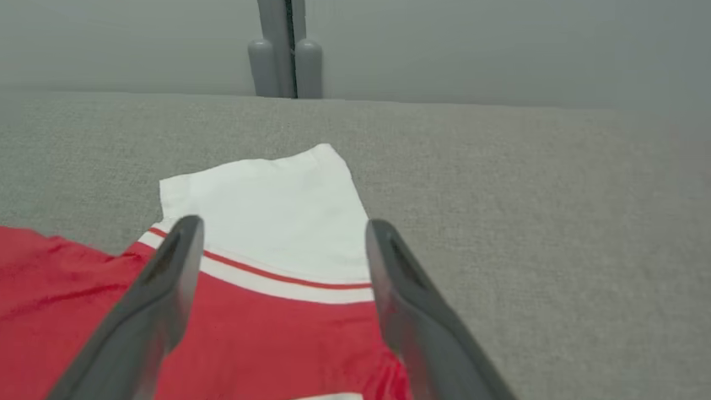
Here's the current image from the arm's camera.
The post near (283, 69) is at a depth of 62 cm.
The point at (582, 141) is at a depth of 33 cm.
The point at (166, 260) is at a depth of 9 cm.
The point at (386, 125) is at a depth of 33 cm.
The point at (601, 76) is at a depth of 60 cm.
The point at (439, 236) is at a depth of 26 cm.
